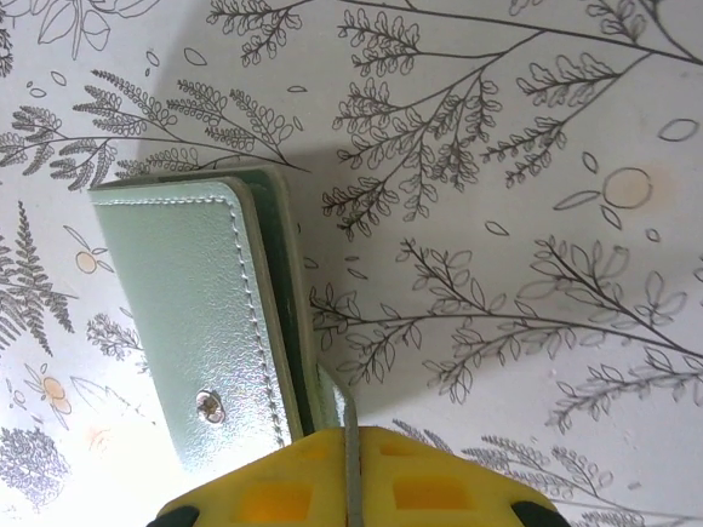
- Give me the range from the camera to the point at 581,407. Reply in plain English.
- The point at 581,407 appears at a camera distance of 12.0 cm.
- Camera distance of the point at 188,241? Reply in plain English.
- The range from the camera to the point at 188,241 is 9.3 cm.
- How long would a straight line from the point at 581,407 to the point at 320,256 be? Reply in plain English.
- Measured in 3D, the distance from the point at 581,407 to the point at 320,256 is 7.8 cm.
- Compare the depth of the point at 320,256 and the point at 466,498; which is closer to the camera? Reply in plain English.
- The nearer to the camera, of the point at 320,256 and the point at 466,498, is the point at 466,498.
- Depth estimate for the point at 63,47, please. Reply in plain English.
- The point at 63,47 sits 13.3 cm from the camera.
